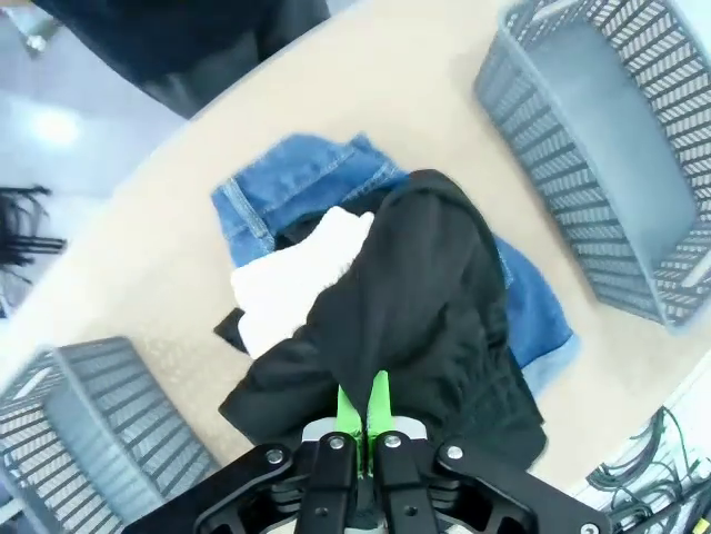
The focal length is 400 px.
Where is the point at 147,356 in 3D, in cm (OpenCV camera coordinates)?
(-22.6, 9.5, 39.2)

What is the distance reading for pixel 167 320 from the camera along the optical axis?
15.37 inches

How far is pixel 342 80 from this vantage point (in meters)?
0.372

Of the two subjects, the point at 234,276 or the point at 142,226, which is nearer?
the point at 234,276

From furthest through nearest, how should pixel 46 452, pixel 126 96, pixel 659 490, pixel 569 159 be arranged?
pixel 126 96 → pixel 659 490 → pixel 46 452 → pixel 569 159

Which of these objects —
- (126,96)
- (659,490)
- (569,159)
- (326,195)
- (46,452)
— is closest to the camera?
(569,159)

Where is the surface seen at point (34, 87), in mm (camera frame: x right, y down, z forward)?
(-1428, -813, 1243)

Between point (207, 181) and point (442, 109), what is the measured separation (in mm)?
247

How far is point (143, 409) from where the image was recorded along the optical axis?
0.337m

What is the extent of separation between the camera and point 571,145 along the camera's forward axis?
0.261 metres

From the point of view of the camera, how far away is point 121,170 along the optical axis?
1251 millimetres

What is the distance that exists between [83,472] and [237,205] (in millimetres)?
424

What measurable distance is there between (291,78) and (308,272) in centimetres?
22.3

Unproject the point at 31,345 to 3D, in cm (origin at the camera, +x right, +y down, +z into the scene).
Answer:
(-42.2, 9.9, 39.8)

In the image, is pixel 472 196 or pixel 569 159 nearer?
pixel 569 159

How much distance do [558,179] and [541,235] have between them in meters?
0.076

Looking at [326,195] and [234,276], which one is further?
[326,195]

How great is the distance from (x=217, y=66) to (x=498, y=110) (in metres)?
0.375

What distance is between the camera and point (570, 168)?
0.932ft

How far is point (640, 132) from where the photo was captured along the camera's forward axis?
36.3 cm

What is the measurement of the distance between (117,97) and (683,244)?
5.508 ft

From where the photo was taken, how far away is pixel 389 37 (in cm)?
36.8

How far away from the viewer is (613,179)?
1.205 feet
